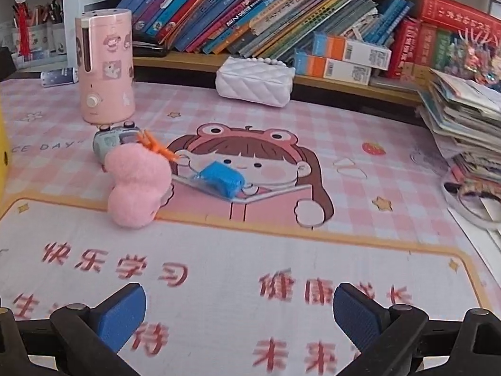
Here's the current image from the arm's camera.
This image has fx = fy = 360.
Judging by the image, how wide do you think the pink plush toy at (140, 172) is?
5 centimeters

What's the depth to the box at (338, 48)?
58 centimeters

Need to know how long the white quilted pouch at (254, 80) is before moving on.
12 centimeters

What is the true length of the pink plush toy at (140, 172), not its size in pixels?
8 centimeters

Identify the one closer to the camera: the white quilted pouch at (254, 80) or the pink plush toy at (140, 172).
the pink plush toy

